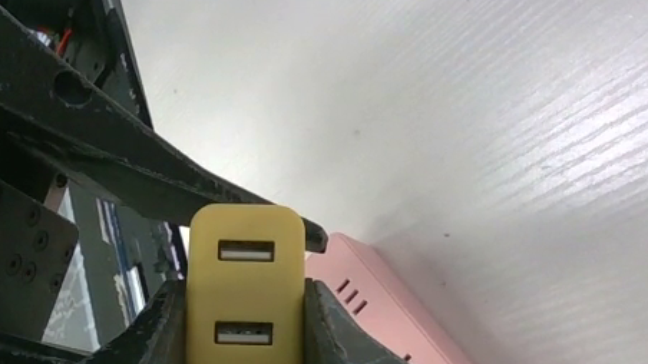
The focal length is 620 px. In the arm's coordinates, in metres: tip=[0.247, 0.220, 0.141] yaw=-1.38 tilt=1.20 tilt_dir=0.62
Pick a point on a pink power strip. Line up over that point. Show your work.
Pink power strip: pixel (350, 268)
Going straight down, the gripper lands at: (501, 291)
Gap right in the image ~ -0.054 m
Gap up in the image ~ 0.010 m
Image right, in the arm's axes = (cos(yaw), sin(yaw)) = (cos(-1.38), sin(-1.38)) = (0.190, -0.982)
Image up, in the arm's axes = (-sin(yaw), cos(yaw)) = (0.982, 0.190)
Move = gap right * image right + gap up * image up = -0.054 * (0.190, -0.982) + 0.010 * (0.982, 0.190) = (0.000, 0.055) m
New position = tip + move = (0.247, 0.220) + (0.000, 0.055) = (0.247, 0.275) m
Distance to move = sqrt(0.000**2 + 0.055**2) = 0.055 m
Lined up before moving (within 0.02 m)? 0.055 >= 0.02, so no
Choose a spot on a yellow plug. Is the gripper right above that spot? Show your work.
Yellow plug: pixel (248, 237)
Going straight down, the gripper lands at: (501, 291)
Gap right in the image ~ 0.010 m, after correcting for the viewing angle (in raw pixels, the point is left of the landing spot)
Gap up in the image ~ 0.011 m
Image right, in the arm's axes = (cos(yaw), sin(yaw)) = (cos(-1.38), sin(-1.38)) = (0.190, -0.982)
Image up, in the arm's axes = (-sin(yaw), cos(yaw)) = (0.982, 0.190)
Move = gap right * image right + gap up * image up = 0.010 * (0.190, -0.982) + 0.011 * (0.982, 0.190) = (0.013, -0.008) m
New position = tip + move = (0.247, 0.220) + (0.013, -0.008) = (0.260, 0.212) m
Distance to move = sqrt(0.013**2 + (-0.008)**2) = 0.015 m
Lined up (within 0.02 m)? 0.015 < 0.02, so yes
